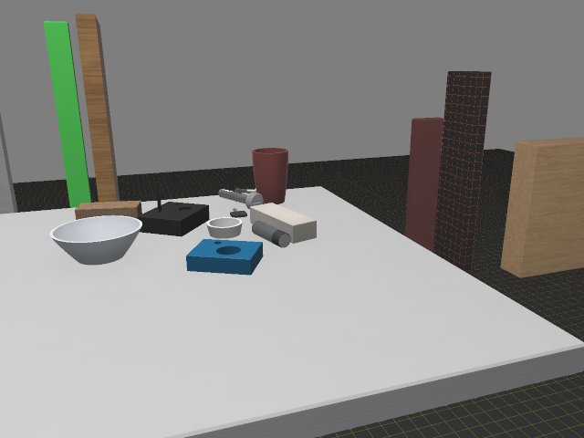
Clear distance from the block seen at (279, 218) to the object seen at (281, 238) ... 8 mm
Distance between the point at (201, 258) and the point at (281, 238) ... 122 mm
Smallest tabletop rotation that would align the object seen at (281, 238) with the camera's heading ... 35°
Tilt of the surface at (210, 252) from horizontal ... 1°
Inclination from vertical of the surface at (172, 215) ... 88°
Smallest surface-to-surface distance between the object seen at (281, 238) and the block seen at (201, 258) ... 32 mm
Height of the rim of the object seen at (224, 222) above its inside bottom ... 15 mm
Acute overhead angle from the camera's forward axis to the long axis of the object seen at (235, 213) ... 18°
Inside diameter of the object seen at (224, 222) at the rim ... 44 mm
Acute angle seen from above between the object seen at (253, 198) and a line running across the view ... 43°
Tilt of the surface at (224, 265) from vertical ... 0°
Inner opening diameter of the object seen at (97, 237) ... 104 mm
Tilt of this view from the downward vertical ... 73°
